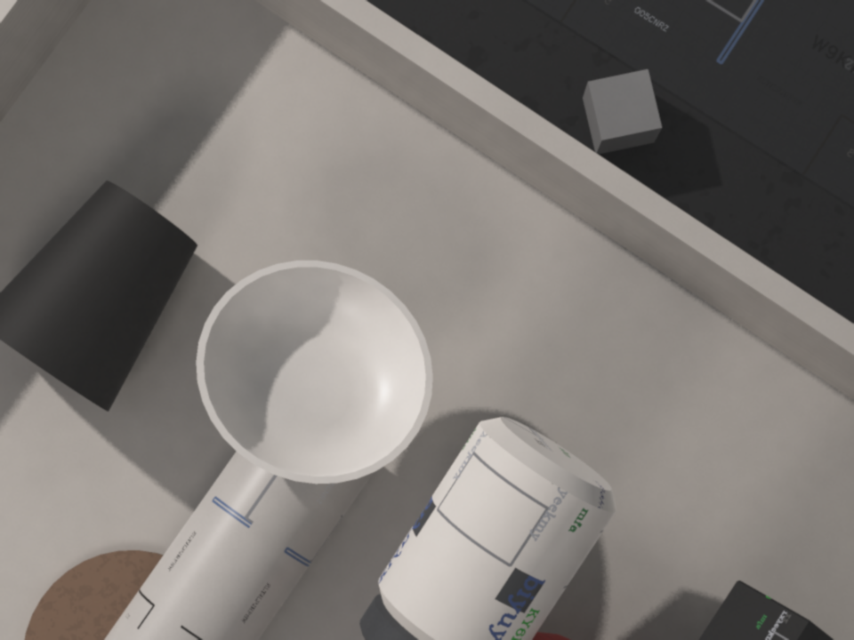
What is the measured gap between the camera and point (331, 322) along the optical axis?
2.422 feet

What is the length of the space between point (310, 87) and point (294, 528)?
0.208 m

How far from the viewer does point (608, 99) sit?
78.0cm

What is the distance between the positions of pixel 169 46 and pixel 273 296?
151 mm

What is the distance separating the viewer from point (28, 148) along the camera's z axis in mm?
801

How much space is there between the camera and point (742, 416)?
784mm

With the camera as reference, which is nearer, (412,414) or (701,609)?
(412,414)

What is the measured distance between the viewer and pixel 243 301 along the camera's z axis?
28.32 inches

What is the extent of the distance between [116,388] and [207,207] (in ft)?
0.326

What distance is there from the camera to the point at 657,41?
1464 millimetres

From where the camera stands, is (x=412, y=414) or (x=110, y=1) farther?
(x=110, y=1)

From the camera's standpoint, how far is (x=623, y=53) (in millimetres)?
1462

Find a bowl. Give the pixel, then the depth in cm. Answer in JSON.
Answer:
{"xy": [314, 372], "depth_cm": 73.0}

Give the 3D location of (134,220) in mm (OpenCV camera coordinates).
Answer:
(-122, -41, 736)

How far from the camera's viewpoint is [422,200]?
31.42 inches

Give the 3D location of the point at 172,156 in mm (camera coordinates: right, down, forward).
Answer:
(-116, -75, 801)

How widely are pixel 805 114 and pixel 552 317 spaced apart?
732 millimetres
